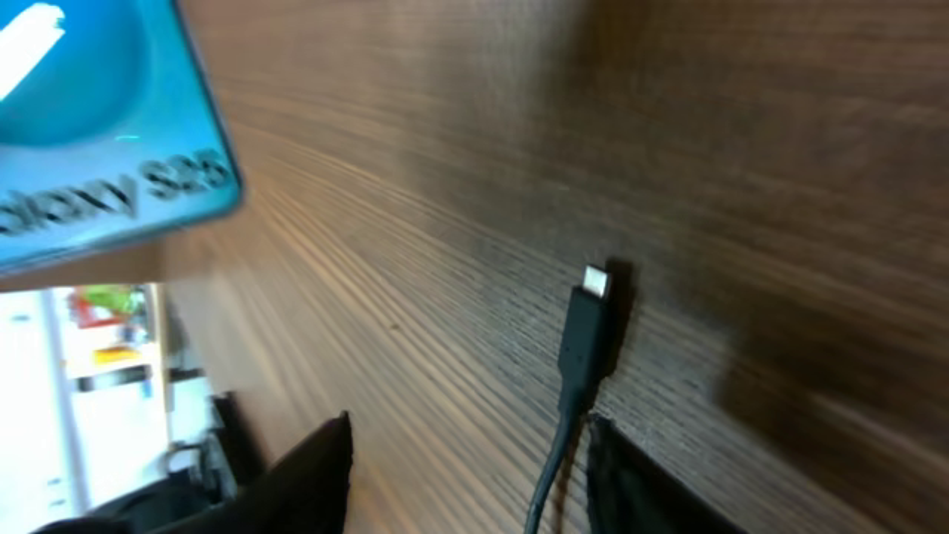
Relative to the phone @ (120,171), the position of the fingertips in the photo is lower.
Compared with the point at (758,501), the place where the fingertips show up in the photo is higher.
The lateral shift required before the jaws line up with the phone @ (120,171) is 7.7 cm to the left.
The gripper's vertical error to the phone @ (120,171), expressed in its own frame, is 4.6 cm up.
